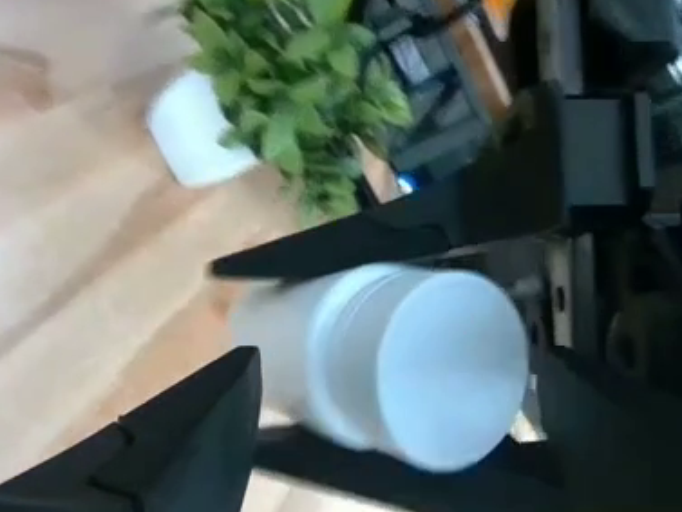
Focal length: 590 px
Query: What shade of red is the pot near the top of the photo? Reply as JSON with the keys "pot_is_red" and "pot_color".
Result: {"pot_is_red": false, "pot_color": "white"}
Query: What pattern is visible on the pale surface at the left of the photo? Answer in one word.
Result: Woodgrain
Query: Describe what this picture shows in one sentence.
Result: Dark gripper fingers hold a white bottle-like container above a light wooden surface, with a leafy green plant in a white pot nearby.
Query: Would the spot at pixel (494, 178) be farther from the viewpoint than the spot at pixel (82, 127)? Format: JSON
Result: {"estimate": false}
Query: Say which is nearer to the lens: the spot at pixel (154, 344) or the pill bottle seen at (389, 362). Format: JSON
Result: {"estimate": "pill bottle seen at (389, 362)"}
Query: Am I right that the spot at pixel (451, 152) is closer to the camera than the spot at pixel (93, 348), or not? Format: JSON
Result: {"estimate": false}
Query: Report the depth value at the spot at pixel (552, 261). (Unit: cm) Format: JSON
Result: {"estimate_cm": 13.4}
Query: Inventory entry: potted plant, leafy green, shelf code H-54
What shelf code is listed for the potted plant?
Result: The shelf code listed for the potted plant is H-54.
